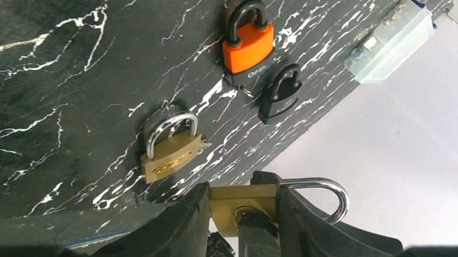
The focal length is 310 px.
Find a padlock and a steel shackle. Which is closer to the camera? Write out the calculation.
Padlock: pixel (167, 155), depth ≈ 30.0 cm
Steel shackle: pixel (251, 3), depth ≈ 20.9 cm
Compare the depths: 20.9 < 30.0
Closer: steel shackle
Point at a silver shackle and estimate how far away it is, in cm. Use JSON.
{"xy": [184, 116], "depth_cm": 27.0}
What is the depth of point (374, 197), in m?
0.78
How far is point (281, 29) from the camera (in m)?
0.29
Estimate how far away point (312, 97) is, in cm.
56.3
